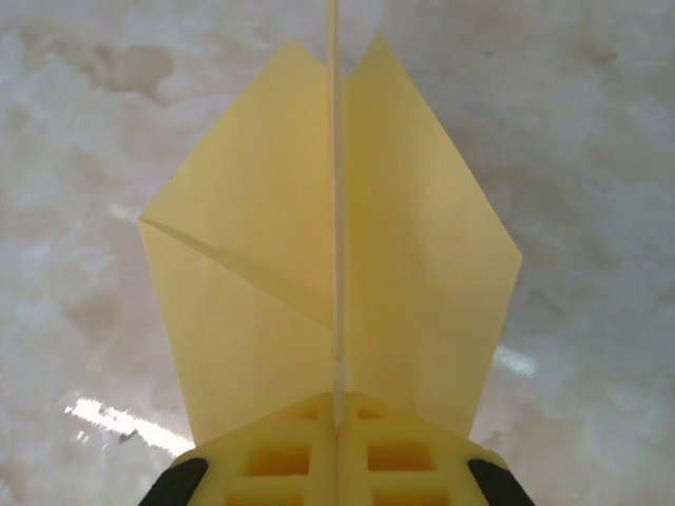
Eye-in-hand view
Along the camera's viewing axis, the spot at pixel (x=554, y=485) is 181 mm out.
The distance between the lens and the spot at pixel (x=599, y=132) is 191 mm.
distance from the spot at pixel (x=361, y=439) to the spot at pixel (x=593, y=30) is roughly 219 mm
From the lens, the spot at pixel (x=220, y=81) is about 191 mm away.
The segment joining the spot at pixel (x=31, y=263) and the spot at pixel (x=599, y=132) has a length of 268 mm.
